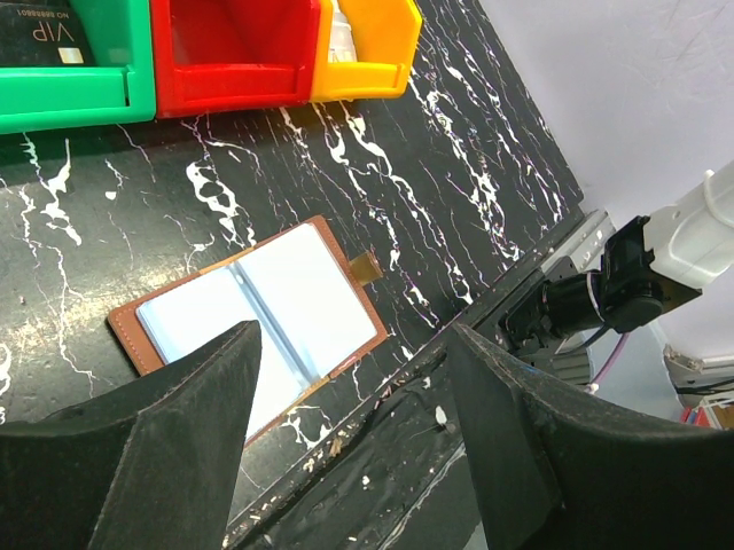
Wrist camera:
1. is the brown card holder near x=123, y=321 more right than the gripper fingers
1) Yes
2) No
2
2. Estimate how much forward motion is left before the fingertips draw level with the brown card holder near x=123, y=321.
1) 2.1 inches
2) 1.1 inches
1
